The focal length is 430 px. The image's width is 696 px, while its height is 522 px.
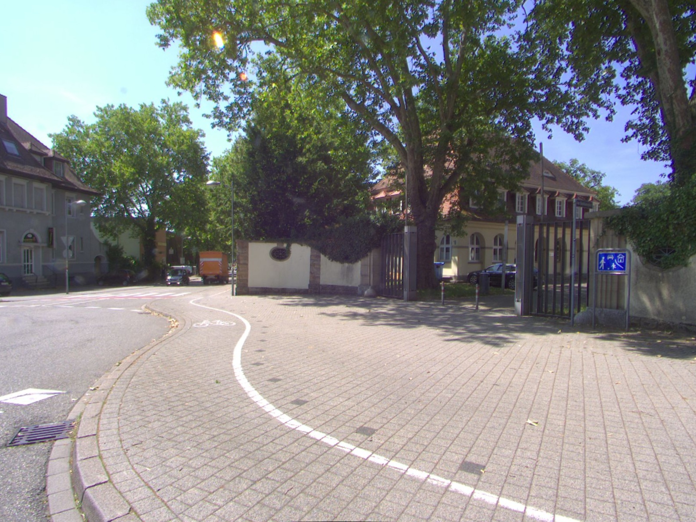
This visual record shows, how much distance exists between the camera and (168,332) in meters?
10.2

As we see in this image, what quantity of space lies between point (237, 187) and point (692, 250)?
2135 centimetres

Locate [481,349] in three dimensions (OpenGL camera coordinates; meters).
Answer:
(2.42, -1.54, -7.79)

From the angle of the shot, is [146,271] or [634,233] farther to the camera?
[146,271]

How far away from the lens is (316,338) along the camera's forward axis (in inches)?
345

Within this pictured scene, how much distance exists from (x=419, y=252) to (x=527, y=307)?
334 inches

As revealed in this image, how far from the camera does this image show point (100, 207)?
4434cm

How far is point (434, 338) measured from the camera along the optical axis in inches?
357

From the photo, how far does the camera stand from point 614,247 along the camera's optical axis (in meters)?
11.0

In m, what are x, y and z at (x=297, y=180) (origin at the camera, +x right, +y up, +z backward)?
(-2.59, 3.99, -21.98)

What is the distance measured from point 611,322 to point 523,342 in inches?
161

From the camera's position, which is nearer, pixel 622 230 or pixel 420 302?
pixel 622 230

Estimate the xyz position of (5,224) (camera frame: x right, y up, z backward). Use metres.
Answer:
(-24.65, 2.52, -30.13)

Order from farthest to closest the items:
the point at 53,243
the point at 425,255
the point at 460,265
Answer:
the point at 53,243 → the point at 460,265 → the point at 425,255

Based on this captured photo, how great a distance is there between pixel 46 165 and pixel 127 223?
35.5 feet

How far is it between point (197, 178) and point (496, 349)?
42530 millimetres

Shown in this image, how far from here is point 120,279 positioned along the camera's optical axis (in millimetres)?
40176

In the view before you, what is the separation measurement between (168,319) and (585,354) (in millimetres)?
10644

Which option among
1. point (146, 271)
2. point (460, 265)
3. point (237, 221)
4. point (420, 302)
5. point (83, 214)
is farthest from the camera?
point (146, 271)

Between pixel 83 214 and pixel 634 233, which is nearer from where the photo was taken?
pixel 634 233

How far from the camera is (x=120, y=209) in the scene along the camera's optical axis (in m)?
44.2

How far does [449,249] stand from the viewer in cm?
2976

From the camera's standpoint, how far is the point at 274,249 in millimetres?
22461
